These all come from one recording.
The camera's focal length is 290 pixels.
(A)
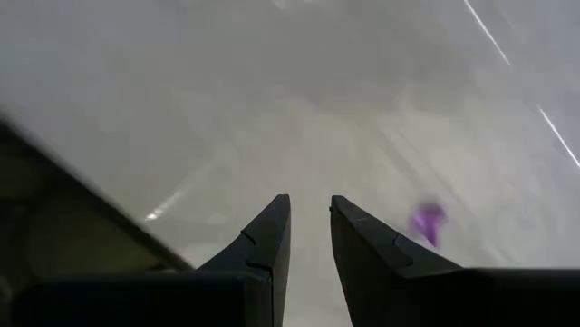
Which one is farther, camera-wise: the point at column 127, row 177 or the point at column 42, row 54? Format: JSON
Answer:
{"result": "point at column 127, row 177"}
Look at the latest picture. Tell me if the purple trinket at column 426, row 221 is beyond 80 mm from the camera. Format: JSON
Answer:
{"result": true}
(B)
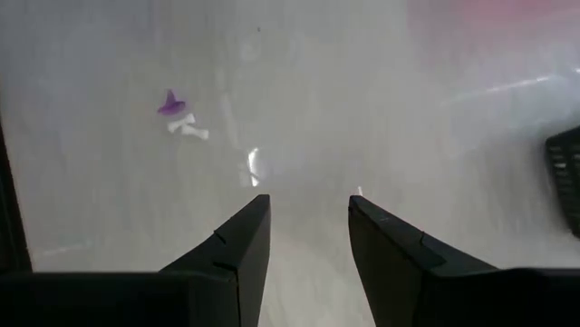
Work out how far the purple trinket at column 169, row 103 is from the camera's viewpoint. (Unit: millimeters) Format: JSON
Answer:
{"result_mm": 264}
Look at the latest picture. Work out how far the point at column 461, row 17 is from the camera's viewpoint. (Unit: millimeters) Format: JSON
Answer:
{"result_mm": 263}
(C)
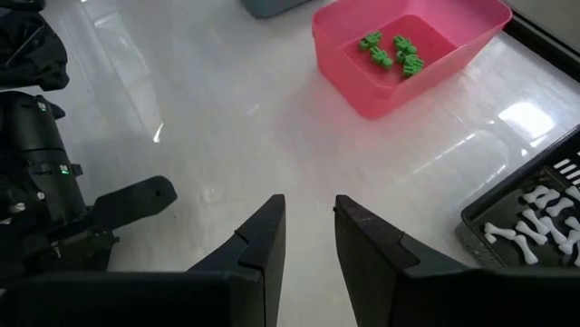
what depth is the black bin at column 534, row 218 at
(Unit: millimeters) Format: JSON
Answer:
{"result_mm": 273}
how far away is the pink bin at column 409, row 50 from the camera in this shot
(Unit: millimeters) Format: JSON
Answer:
{"result_mm": 358}
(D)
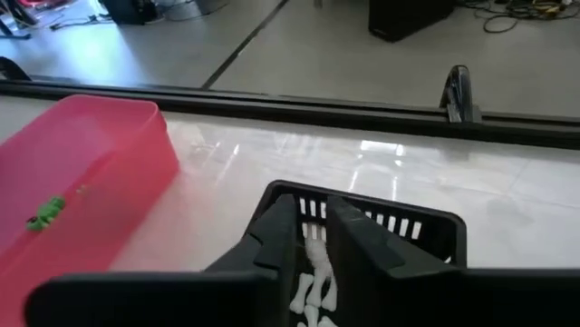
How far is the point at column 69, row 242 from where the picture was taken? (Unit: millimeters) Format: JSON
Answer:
{"result_mm": 194}
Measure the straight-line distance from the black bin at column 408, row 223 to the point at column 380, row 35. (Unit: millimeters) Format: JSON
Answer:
{"result_mm": 2263}
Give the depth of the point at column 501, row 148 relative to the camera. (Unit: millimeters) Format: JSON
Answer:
{"result_mm": 247}
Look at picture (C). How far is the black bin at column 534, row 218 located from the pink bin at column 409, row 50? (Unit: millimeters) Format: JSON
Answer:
{"result_mm": 223}
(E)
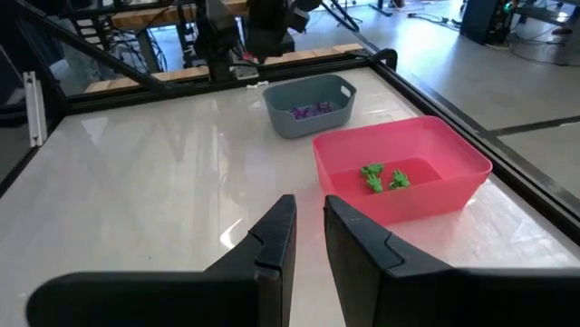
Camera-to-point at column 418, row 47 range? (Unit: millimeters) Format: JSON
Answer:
{"result_mm": 3335}
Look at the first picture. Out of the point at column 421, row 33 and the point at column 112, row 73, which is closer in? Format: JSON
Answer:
{"result": "point at column 421, row 33"}
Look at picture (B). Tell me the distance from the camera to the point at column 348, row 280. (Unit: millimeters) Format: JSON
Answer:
{"result_mm": 253}
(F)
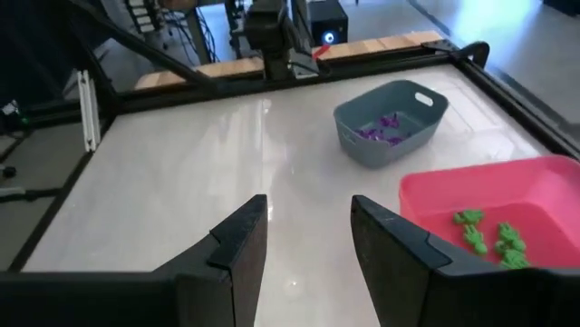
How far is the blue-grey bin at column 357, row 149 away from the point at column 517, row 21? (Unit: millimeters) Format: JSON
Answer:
{"result_mm": 3454}
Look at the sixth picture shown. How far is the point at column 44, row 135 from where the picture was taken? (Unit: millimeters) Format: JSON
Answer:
{"result_mm": 627}
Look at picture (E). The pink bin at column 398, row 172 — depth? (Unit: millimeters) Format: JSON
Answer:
{"result_mm": 407}
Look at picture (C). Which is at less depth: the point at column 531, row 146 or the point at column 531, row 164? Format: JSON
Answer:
{"result": "point at column 531, row 164"}
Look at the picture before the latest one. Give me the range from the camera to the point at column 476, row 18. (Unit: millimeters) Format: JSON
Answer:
{"result_mm": 3260}
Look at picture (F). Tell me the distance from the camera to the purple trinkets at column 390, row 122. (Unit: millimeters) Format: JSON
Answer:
{"result_mm": 477}
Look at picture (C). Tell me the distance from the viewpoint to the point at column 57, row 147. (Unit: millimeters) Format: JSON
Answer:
{"result_mm": 225}
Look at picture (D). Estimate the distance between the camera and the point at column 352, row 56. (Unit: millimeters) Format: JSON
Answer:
{"result_mm": 2026}
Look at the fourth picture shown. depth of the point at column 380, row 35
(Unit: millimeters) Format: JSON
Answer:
{"result_mm": 2133}
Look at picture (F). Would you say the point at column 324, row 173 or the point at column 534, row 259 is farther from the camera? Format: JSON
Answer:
{"result": "point at column 324, row 173"}
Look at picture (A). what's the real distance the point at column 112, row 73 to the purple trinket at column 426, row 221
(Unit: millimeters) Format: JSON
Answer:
{"result_mm": 202}
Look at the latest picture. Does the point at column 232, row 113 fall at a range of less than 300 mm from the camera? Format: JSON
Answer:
{"result": false}
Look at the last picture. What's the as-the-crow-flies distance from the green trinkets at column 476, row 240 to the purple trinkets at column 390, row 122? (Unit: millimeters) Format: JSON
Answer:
{"result_mm": 225}
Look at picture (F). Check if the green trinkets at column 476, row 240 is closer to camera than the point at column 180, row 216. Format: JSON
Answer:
{"result": true}
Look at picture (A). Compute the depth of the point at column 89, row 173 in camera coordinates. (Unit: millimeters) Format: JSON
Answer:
{"result_mm": 211}
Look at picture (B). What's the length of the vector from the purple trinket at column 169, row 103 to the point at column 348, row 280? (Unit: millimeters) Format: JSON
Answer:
{"result_mm": 221}
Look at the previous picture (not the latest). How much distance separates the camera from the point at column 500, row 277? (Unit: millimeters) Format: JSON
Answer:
{"result_mm": 36}
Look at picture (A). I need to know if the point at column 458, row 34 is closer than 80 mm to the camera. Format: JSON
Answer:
{"result": false}
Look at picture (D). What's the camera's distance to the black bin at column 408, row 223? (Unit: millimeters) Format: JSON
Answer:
{"result_mm": 176}
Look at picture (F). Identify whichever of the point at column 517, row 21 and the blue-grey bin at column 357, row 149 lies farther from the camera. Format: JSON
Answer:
{"result": "point at column 517, row 21"}
